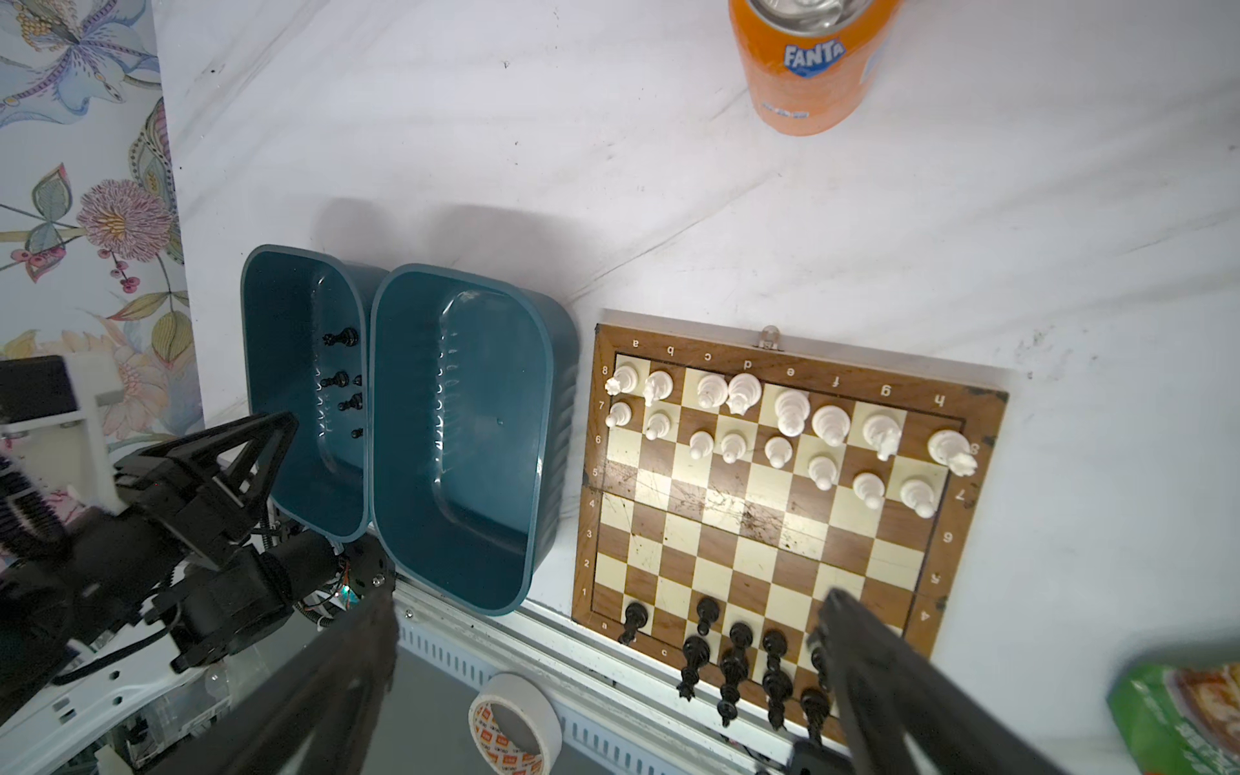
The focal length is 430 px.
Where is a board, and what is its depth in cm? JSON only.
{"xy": [691, 528], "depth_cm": 31.0}
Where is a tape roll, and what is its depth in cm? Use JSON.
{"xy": [510, 698], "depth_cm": 40.6}
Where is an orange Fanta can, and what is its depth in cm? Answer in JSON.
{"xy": [811, 44], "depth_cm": 15.5}
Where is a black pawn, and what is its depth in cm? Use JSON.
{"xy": [635, 615], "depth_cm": 33.5}
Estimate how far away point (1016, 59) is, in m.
0.214
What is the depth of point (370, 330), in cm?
33.8
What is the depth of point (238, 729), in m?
0.060
